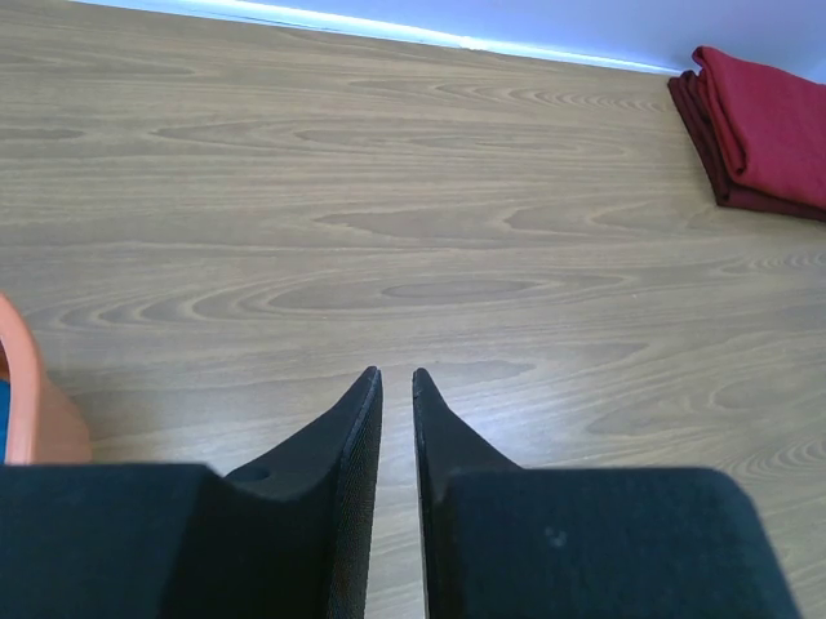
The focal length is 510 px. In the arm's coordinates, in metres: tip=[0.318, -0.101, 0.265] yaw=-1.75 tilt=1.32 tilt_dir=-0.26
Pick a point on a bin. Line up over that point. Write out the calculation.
Bin: pixel (31, 400)
Going straight down, the gripper lands at: (308, 481)
Offset right in the image ~ -0.121 m
Offset up in the image ~ 0.005 m
Image right, in the arm's axes = (cos(yaw), sin(yaw)) = (cos(-1.75), sin(-1.75)) = (-0.178, -0.984)
Image up, in the arm's axes = (-sin(yaw), cos(yaw)) = (0.984, -0.178)
Move = offset right * image right + offset up * image up = -0.121 * (-0.178, -0.984) + 0.005 * (0.984, -0.178) = (0.026, 0.118) m
Goal = tip + move = (0.318, -0.101) + (0.026, 0.118) = (0.344, 0.017) m
Length of the move = sqrt(0.026**2 + 0.118**2) = 0.121 m
Lined up to begin with (within 0.02 m)? 0.121 >= 0.02, so no
